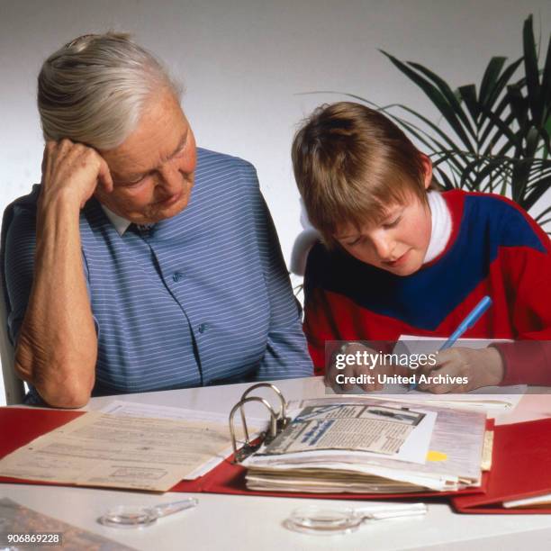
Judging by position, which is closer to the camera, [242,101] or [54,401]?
[54,401]

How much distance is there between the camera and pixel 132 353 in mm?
1544

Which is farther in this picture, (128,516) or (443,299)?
(443,299)

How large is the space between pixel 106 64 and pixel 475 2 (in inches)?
95.2

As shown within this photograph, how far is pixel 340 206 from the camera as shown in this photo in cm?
155

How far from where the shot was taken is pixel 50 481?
992mm

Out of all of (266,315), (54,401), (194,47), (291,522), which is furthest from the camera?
(194,47)

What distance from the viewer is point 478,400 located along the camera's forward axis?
128 centimetres

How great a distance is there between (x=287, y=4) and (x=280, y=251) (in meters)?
1.77

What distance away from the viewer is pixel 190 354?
1.59 metres

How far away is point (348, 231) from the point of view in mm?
1576

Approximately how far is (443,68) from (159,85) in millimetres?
2224

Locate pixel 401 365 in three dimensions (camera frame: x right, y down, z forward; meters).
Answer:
(0.22, 0.16, 1.46)

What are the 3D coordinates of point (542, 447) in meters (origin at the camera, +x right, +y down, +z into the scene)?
(0.31, 0.20, 1.01)

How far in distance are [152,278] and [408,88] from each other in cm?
213

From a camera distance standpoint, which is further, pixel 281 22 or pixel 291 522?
pixel 281 22

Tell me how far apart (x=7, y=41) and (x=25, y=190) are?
52 centimetres

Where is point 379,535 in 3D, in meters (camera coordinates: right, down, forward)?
(0.10, 0.25, 0.82)

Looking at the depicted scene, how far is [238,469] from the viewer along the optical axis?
1.00m

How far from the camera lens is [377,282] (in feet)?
5.74

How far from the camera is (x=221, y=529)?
0.85m

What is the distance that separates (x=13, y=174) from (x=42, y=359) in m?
1.85

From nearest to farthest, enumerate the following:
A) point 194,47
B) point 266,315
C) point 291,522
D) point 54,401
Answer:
point 291,522 < point 54,401 < point 266,315 < point 194,47
